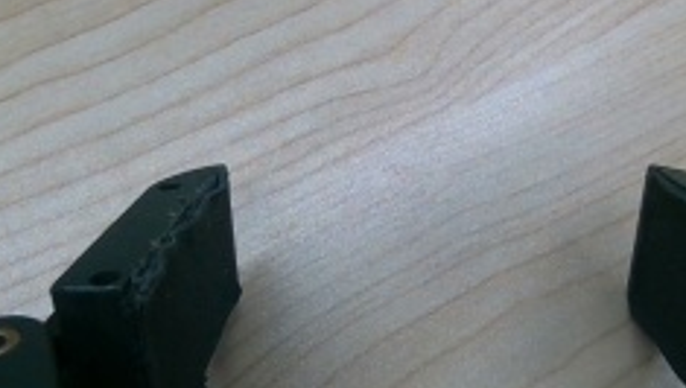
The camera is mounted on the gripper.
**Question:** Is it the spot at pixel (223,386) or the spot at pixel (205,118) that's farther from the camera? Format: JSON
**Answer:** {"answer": "spot at pixel (205,118)"}

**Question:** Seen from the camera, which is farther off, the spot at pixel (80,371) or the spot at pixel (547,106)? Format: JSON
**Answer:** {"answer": "spot at pixel (547,106)"}

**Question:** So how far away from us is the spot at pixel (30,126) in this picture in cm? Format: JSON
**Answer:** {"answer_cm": 12.5}

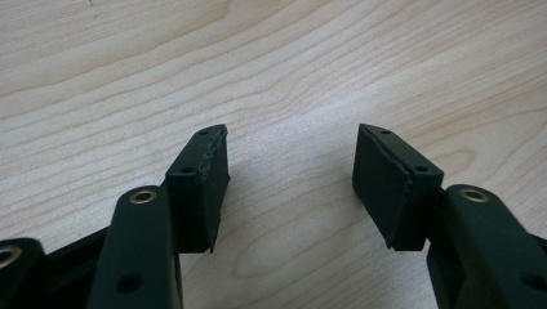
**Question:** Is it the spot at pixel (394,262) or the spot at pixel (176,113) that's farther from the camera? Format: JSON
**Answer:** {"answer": "spot at pixel (176,113)"}

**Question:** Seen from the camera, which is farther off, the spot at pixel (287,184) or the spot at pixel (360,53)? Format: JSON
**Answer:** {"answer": "spot at pixel (360,53)"}

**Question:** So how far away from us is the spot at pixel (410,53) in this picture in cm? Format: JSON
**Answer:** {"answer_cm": 13.9}

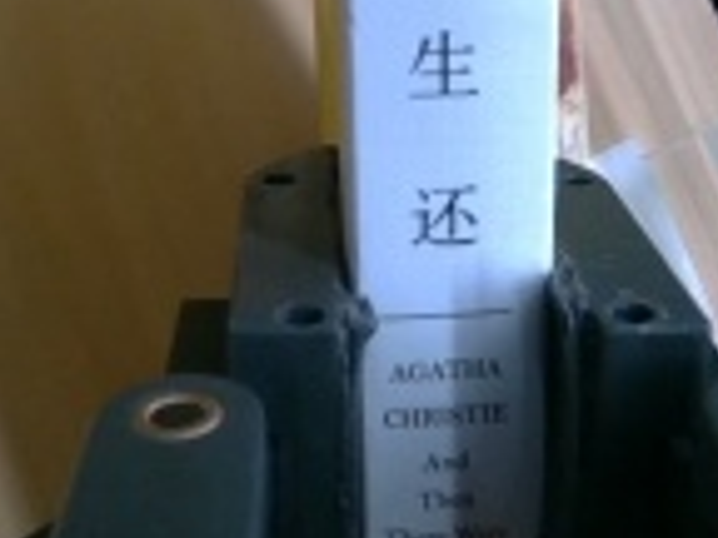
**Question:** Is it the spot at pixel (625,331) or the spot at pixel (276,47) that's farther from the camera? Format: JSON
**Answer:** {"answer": "spot at pixel (276,47)"}

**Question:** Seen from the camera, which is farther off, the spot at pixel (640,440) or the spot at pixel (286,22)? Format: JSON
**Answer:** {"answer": "spot at pixel (286,22)"}

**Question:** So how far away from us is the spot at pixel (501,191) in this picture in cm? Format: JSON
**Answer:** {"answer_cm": 8.1}

